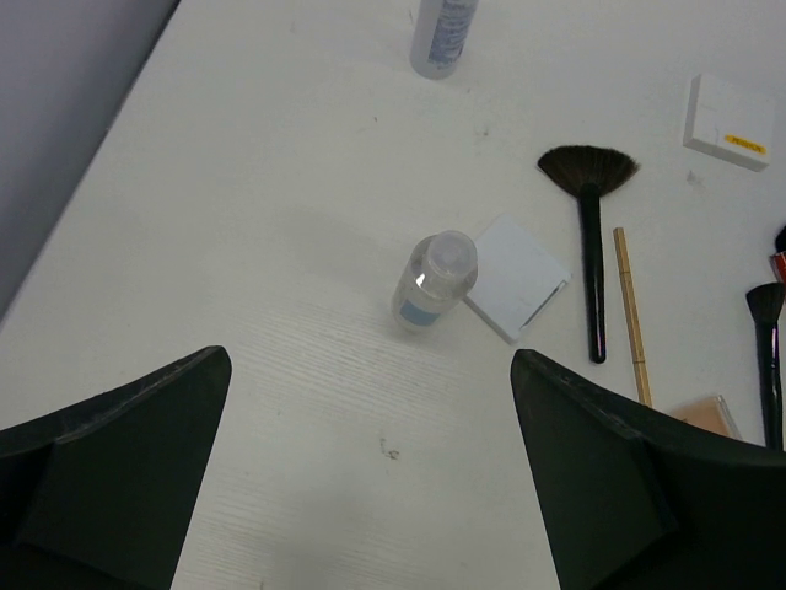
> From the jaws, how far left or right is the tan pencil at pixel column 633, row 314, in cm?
19.9 centimetres to the right
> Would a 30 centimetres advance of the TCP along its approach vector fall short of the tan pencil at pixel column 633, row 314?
Nope
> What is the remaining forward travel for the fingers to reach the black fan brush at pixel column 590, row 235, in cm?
Roughly 20.6 centimetres
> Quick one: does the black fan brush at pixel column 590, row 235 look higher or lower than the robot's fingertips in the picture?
Higher
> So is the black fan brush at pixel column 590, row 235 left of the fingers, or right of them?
Right
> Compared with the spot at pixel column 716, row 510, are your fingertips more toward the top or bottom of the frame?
Top
